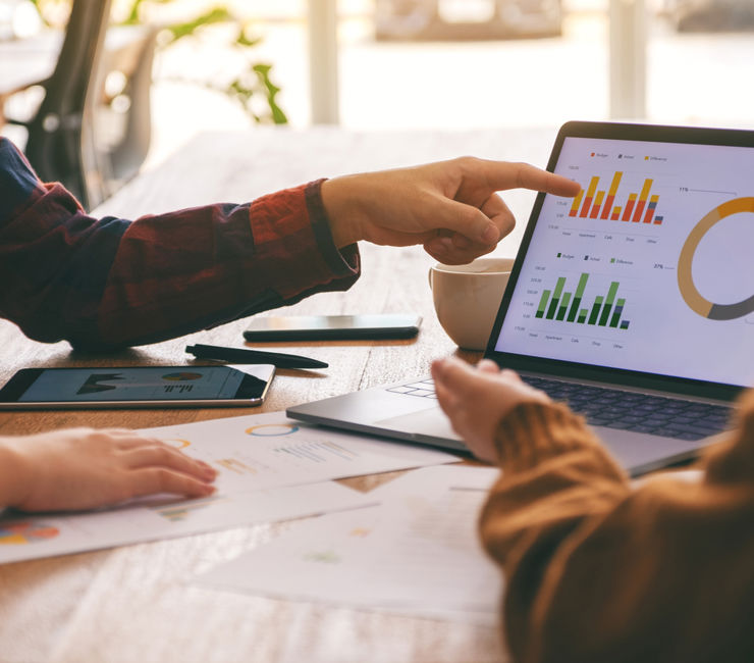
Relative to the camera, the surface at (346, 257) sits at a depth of 1306 mm.
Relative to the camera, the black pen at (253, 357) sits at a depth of 1259 mm.
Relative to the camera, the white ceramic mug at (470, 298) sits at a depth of 1252 mm.
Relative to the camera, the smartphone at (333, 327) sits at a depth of 1340 mm.
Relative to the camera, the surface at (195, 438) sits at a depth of 1067 mm.
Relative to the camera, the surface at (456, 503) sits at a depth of 949 mm.
